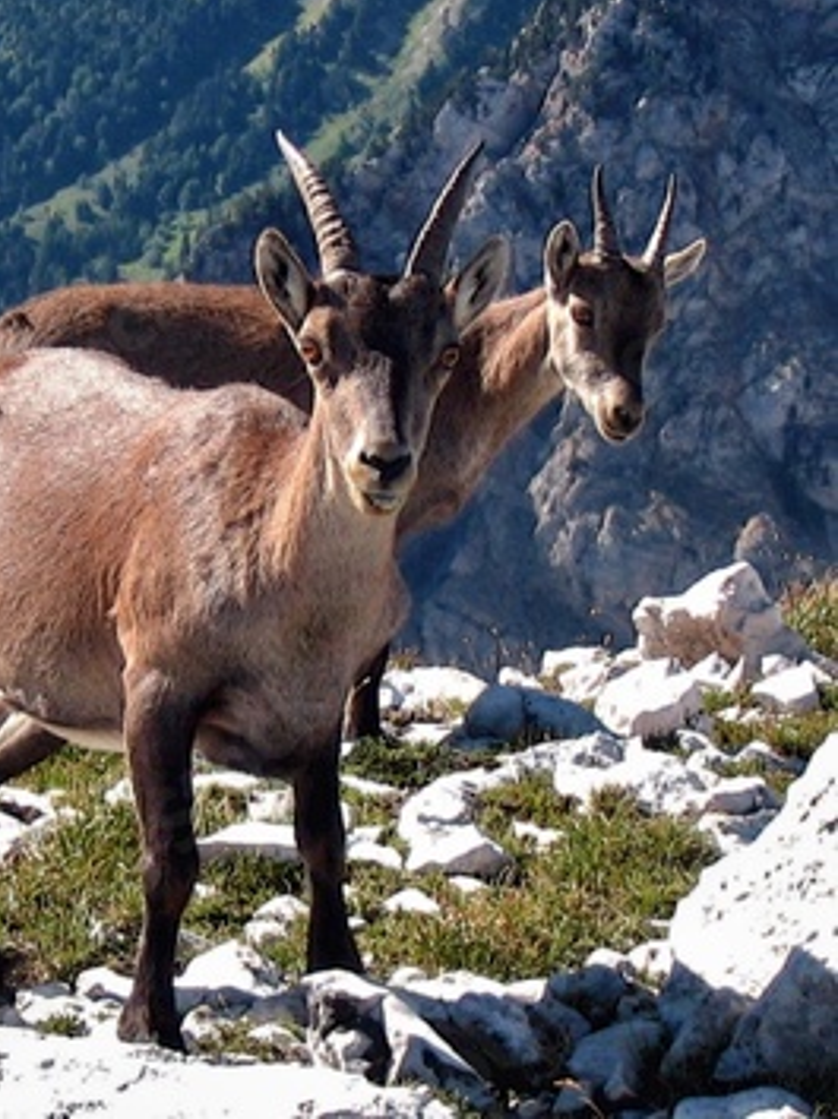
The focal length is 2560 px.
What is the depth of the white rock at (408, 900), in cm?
1133.6
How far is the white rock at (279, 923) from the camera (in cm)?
1132.8
